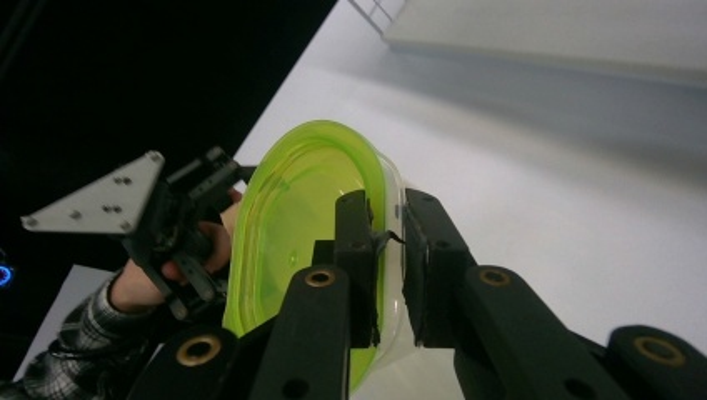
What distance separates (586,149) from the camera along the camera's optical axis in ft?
0.613

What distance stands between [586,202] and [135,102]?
1175 millimetres

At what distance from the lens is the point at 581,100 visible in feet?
0.653

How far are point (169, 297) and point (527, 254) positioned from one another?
25.0 cm

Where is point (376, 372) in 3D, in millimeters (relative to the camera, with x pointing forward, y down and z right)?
(222, 106, 14)

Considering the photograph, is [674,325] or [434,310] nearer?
[434,310]

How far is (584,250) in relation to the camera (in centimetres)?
16.9

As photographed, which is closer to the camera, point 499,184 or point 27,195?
point 499,184

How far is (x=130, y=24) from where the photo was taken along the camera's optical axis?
94.8 centimetres

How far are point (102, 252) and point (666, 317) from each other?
1474 millimetres

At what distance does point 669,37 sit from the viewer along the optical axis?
0.544ft

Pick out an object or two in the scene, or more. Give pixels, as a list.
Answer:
- bowl (292, 207)

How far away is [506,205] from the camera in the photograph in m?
0.207

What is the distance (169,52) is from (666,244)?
3.827 ft

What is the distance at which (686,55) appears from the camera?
0.158 metres

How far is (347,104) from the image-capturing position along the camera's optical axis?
1.236ft

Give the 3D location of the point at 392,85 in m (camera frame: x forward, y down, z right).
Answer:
(0.332, -0.104, 0.037)

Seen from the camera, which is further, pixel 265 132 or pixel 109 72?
pixel 109 72
